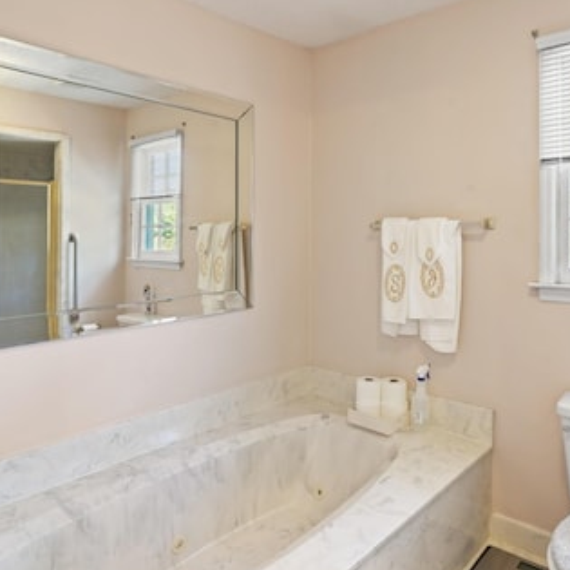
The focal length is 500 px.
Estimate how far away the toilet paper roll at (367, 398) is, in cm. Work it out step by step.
Edge pixels: (367, 376), (367, 414)
Actual size ≈ 17.2 cm
Apparent size = 414 - 376 = 38 px
Distance from the camera = focal length × actual size / apparent size = 500 × 17.2 / 38 = 226.3 cm
